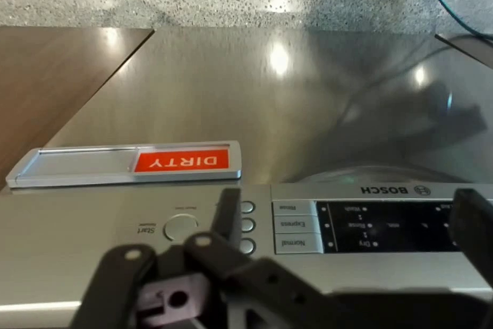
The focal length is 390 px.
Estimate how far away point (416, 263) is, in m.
0.235
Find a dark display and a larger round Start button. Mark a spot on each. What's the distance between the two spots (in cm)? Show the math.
Dark display: pixel (391, 227), depth: about 25.6 cm
Larger round Start button: pixel (180, 228), depth: about 25.0 cm
Gap in the image plane: about 13.7 cm
Depth gap = 25.6 - 25.0 = 0.6 cm
Distance = sqrt(gap in the image plane^2 + depth gap^2) = sqrt(13.7^2 + 0.6^2) = 13.7 cm
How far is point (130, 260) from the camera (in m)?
0.104
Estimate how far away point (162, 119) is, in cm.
41.7
